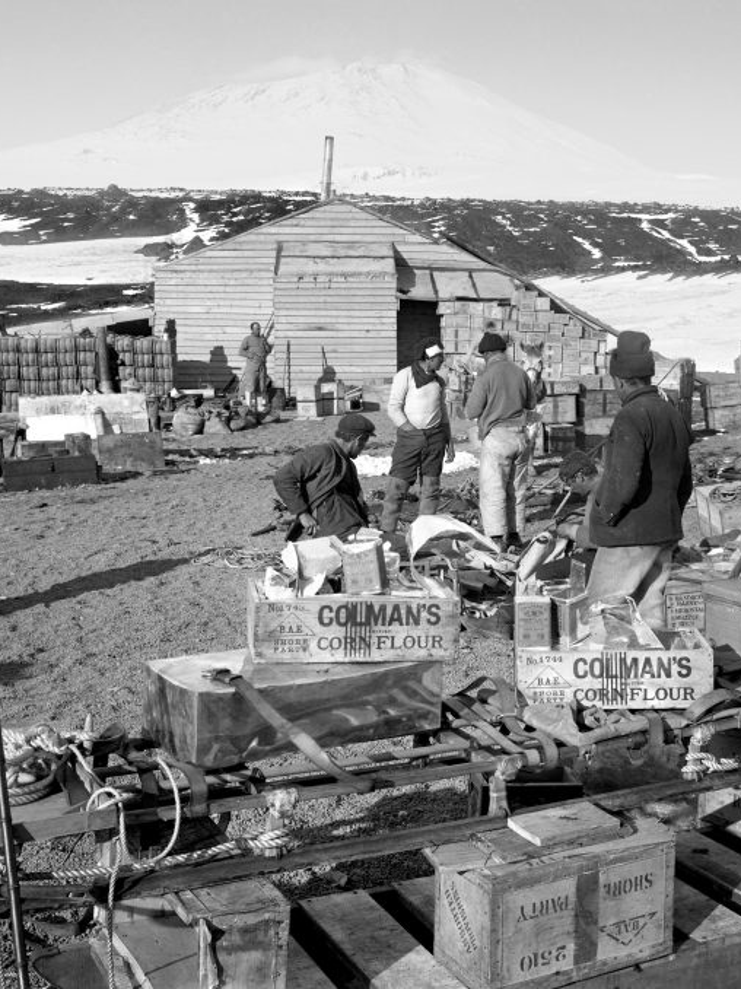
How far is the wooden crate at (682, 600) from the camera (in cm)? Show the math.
Edges: (684, 577), (684, 628)
Actual span ≈ 24.7 cm
Apparent span = 628 − 577 = 51 px
Focal length ≈ 1350 px
Depth = focal length × actual span ÷ apparent span = 1350 × 24.7 ÷ 51 = 653.8 cm
